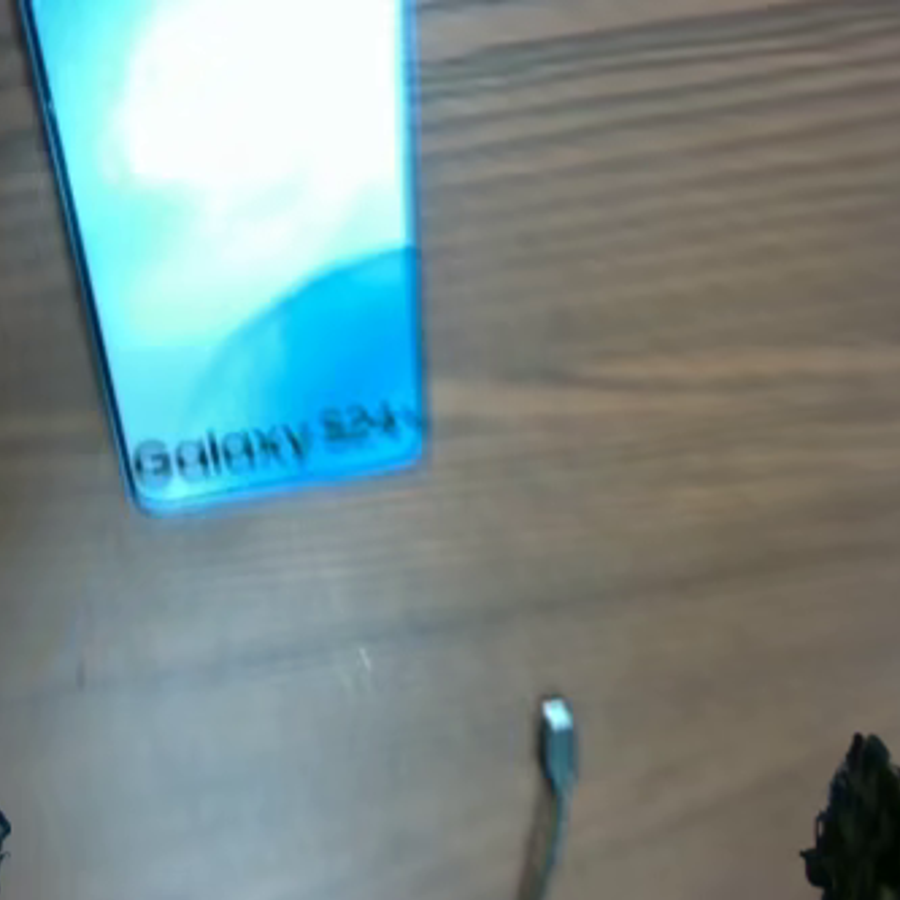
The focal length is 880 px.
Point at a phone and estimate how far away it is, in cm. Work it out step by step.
Pixel: (225, 104)
Endpoints: (73, 257), (413, 244)
Size in pixels = √((413 - 73)² + (257 - 244)²) = 340 px
Physical size ≈ 7.4 cm
Depth = focal length × physical size / size in pixels = 880 × 7.4 / 340 = 19.2 cm
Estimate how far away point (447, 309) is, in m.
0.22
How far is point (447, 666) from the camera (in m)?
0.27
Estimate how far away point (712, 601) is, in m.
0.30
